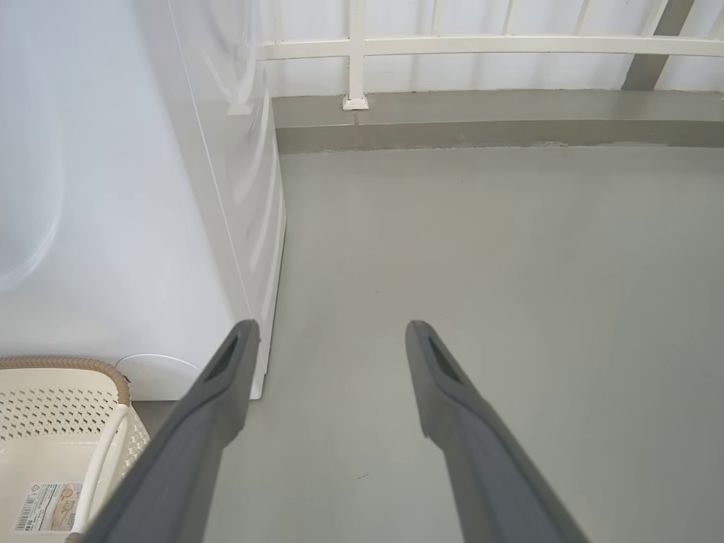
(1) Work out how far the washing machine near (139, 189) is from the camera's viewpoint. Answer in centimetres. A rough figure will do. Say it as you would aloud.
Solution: Twenty-six centimetres
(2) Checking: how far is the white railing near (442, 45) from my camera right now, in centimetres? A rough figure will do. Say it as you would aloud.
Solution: One hundred ten centimetres
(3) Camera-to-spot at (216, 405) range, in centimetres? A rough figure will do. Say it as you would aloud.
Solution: Seven centimetres
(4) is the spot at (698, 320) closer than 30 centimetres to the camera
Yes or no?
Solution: No
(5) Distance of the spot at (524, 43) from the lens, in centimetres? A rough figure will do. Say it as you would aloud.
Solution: One hundred ten centimetres
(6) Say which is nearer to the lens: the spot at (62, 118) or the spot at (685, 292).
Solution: The spot at (62, 118)
